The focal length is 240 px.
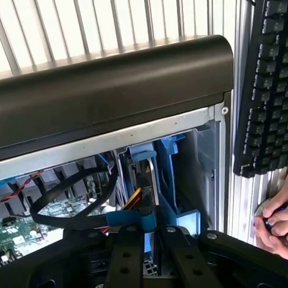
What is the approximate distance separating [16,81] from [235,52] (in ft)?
1.00

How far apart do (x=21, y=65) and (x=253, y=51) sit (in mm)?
290

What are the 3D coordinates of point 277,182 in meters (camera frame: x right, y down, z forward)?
(0.255, 0.074, 0.466)

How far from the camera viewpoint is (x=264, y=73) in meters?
0.32

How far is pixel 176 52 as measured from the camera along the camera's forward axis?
134 mm

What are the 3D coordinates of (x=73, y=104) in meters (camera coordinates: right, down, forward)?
(-0.036, -0.020, 0.120)

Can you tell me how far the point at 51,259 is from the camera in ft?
0.27

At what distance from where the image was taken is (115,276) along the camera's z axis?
71mm

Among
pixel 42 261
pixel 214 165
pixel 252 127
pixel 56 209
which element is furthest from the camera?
pixel 252 127

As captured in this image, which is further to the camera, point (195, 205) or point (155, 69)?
point (195, 205)

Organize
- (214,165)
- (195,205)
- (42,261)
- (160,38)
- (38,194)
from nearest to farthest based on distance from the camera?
(42,261), (214,165), (38,194), (195,205), (160,38)

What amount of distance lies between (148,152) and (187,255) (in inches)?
3.13

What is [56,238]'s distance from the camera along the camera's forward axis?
328 mm

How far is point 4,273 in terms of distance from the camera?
0.07m

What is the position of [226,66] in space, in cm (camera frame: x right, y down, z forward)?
(4.7, -4.5, 14.0)

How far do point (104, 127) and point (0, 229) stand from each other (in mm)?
268

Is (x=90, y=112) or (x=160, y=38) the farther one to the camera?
(x=160, y=38)

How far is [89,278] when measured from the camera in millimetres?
99

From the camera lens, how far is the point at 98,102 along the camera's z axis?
124mm

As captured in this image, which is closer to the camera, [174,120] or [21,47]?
[174,120]

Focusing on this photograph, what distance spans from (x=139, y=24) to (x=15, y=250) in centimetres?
34.3

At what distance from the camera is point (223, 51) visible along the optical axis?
139 millimetres

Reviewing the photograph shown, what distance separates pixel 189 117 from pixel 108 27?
0.18 m
